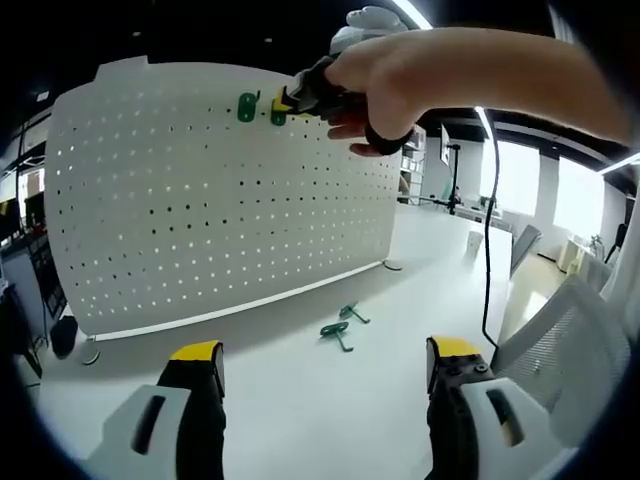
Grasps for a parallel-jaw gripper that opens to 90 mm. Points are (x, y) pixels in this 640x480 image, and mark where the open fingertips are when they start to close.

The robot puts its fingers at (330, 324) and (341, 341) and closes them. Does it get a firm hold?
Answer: Yes

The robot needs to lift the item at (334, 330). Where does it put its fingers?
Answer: [[325, 322], [343, 344]]

